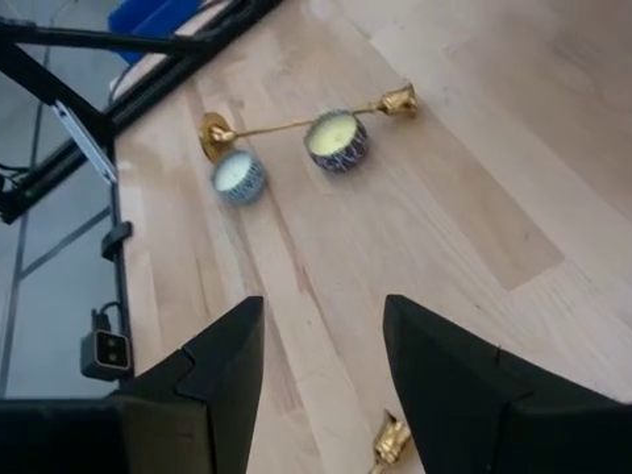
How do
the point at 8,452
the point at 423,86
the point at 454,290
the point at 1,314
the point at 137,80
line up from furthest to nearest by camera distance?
the point at 1,314 → the point at 137,80 → the point at 423,86 → the point at 454,290 → the point at 8,452

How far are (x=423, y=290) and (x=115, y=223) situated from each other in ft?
1.52

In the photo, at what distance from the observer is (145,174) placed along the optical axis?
2.057 ft

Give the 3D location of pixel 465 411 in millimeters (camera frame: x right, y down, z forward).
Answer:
(23, 28, 69)

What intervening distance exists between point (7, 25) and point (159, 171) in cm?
28.0

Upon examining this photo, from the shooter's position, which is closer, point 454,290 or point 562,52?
point 454,290

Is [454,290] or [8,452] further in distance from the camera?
[454,290]

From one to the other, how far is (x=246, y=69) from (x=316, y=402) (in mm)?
481

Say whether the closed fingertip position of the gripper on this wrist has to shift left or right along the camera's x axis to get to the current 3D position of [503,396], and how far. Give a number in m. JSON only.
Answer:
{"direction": "right", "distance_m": 0.024}

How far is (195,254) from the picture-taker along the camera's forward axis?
500 millimetres

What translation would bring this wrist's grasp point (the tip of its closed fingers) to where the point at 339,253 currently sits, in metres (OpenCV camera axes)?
(0.019, -0.003, 0.302)

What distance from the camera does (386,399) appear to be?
33.4 cm

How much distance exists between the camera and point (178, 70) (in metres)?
0.68

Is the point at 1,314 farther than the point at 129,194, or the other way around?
the point at 1,314

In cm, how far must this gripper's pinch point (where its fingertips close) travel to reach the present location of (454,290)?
26.2

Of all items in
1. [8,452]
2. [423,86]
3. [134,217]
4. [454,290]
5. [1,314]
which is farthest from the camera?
[1,314]

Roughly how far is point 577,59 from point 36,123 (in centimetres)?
351.8

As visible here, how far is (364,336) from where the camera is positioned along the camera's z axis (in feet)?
1.20

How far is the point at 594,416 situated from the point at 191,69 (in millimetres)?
741

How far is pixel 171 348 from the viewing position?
45.3 centimetres

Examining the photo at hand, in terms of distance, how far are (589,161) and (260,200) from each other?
0.31 meters

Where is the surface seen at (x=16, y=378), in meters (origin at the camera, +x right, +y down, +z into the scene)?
(-1.406, 0.665, 1.869)

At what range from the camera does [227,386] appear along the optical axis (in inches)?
2.57

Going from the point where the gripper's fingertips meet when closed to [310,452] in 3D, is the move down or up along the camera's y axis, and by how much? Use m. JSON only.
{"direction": "down", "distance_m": 0.154}

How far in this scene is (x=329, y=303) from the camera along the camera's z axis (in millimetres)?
392

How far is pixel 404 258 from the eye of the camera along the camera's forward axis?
379 mm

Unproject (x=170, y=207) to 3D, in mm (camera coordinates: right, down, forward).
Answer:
(-198, -40, 563)
